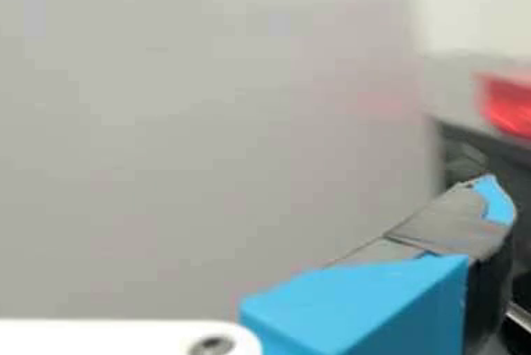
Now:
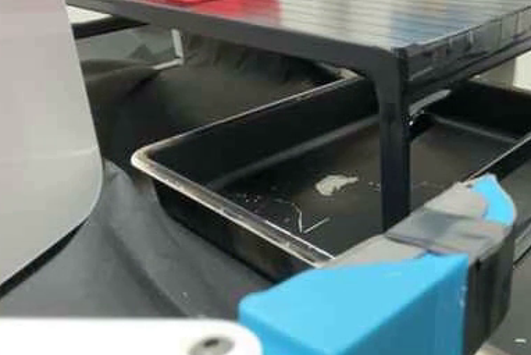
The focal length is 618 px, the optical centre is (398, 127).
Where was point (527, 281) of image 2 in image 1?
out of view
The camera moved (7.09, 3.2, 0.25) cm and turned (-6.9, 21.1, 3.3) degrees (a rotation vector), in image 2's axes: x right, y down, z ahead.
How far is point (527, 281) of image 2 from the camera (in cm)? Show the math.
Same point in image 1: out of view, so can't triangulate
Depth by eye ≈ 34.4 cm
